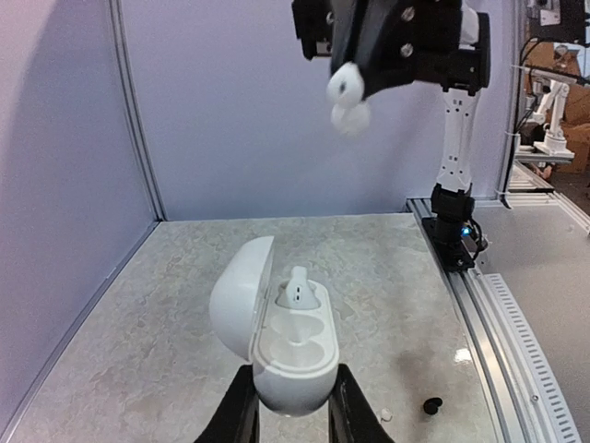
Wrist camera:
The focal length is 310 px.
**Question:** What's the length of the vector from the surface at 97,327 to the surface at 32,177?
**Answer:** 31.2 cm

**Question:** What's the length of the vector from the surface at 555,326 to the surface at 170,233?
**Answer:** 89.1 cm

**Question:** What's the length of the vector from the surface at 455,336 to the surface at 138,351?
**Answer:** 52.1 cm

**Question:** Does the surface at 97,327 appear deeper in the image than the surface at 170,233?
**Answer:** nope

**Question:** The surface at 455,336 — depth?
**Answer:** 42.5 cm

